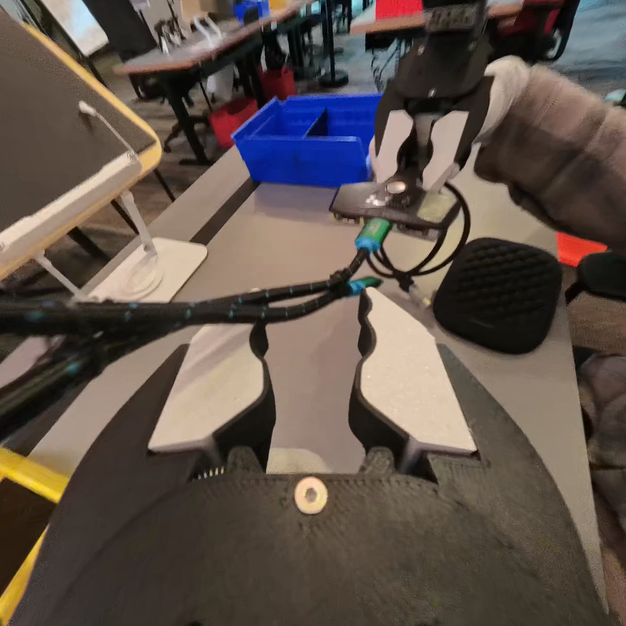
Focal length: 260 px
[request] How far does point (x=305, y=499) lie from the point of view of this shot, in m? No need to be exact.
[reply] Estimated at 0.05 meters.
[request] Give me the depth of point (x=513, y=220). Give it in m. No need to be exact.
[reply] 0.43 meters from the camera.
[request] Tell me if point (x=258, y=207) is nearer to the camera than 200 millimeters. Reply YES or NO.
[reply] NO
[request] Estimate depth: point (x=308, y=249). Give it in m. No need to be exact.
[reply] Around 0.46 meters.
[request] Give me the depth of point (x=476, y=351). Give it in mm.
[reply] Roughly 315 millimeters.
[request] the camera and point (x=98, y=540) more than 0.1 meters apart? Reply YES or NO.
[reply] NO
